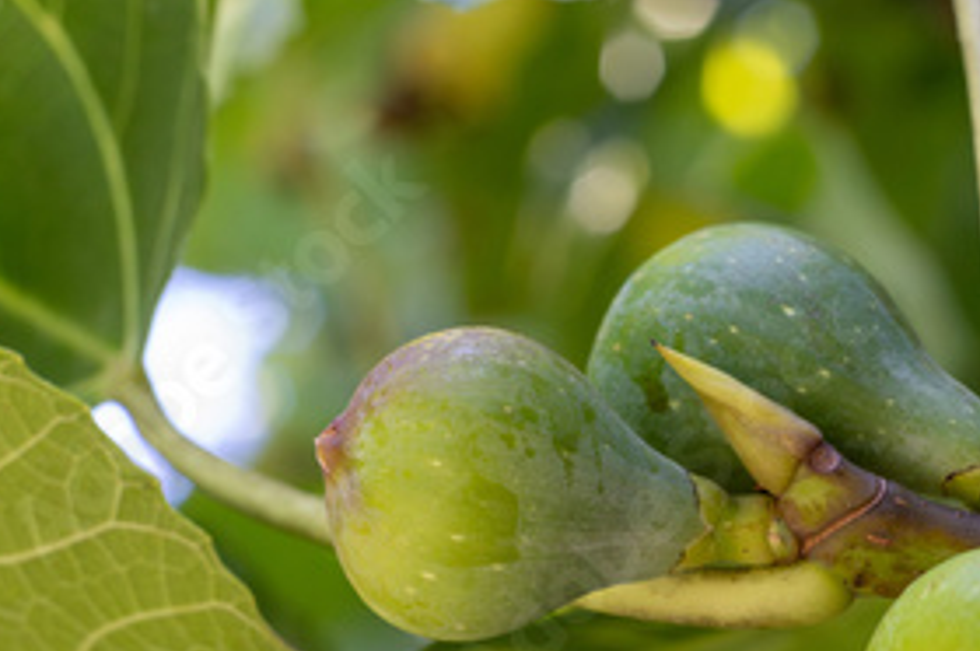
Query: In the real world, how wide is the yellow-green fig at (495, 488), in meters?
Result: 0.035 m
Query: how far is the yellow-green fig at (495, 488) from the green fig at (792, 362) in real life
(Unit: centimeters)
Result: 4.9 cm
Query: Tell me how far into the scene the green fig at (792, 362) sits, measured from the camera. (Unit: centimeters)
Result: 33.8 cm
